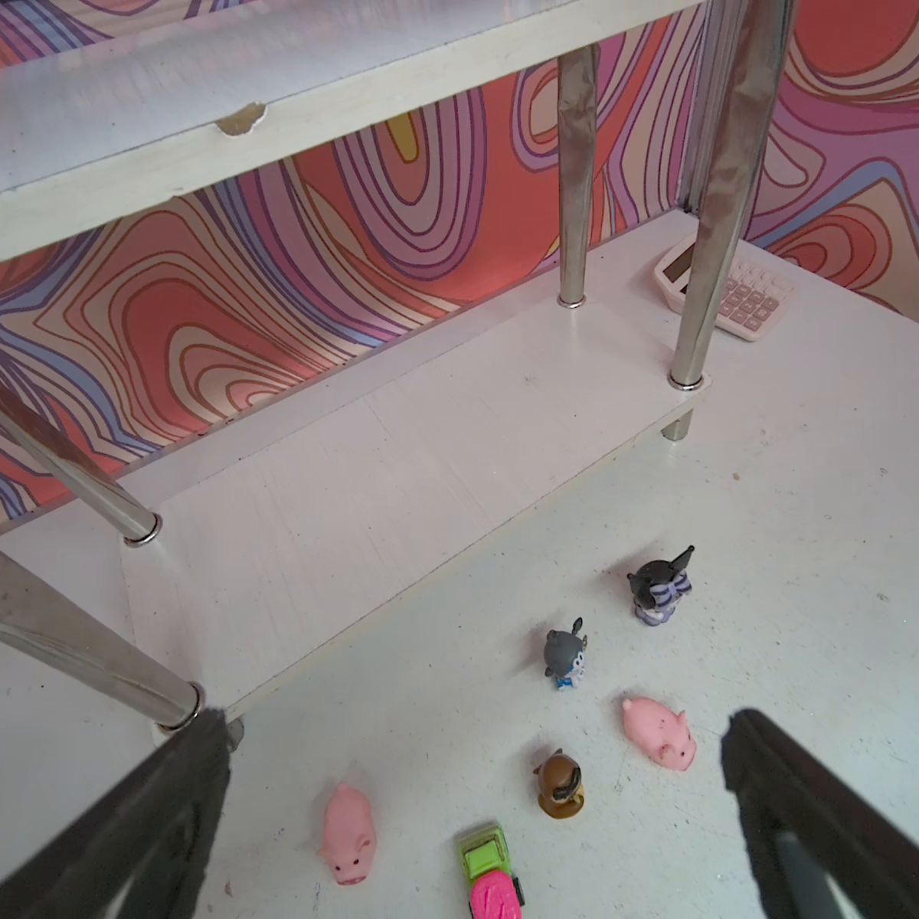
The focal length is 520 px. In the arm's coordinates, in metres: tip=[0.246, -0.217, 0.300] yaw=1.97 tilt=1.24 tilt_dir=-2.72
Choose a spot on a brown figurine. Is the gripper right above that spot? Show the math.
Brown figurine: pixel (560, 783)
Spot straight below the gripper: (511, 900)
Offset right in the picture ≈ 0.032 m
Offset up in the picture ≈ 0.048 m
Picture right, in the arm's axes = (cos(yaw), sin(yaw)) = (cos(1.97), sin(1.97)) = (-0.389, 0.921)
Picture up, in the arm's axes = (-sin(yaw), cos(yaw)) = (-0.921, -0.389)
Move = offset right × picture right + offset up × picture up = 0.032 × (-0.389, 0.921) + 0.048 × (-0.921, -0.389) = (-0.057, 0.011) m
New position = tip + move = (0.246, -0.217) + (-0.057, 0.011) = (0.189, -0.206) m
Length of the move = √((-0.057)² + 0.011²) = 0.058 m
Lined up (within 0.02 m)? 0.058 ≥ 0.02, so no
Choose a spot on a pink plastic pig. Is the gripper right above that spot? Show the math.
Pink plastic pig: pixel (658, 729)
Spot straight below the gripper: (511, 900)
Offset right in the picture ≈ 0.098 m
Offset up in the picture ≈ 0.079 m
Picture right, in the arm's axes = (cos(yaw), sin(yaw)) = (cos(1.97), sin(1.97)) = (-0.389, 0.921)
Picture up, in the arm's axes = (-sin(yaw), cos(yaw)) = (-0.921, -0.389)
Move = offset right × picture right + offset up × picture up = 0.098 × (-0.389, 0.921) + 0.079 × (-0.921, -0.389) = (-0.111, 0.060) m
New position = tip + move = (0.246, -0.217) + (-0.111, 0.060) = (0.135, -0.157) m
Length of the move = √((-0.111)² + 0.060²) = 0.126 m
Lined up (within 0.02 m)? 0.126 ≥ 0.02, so no
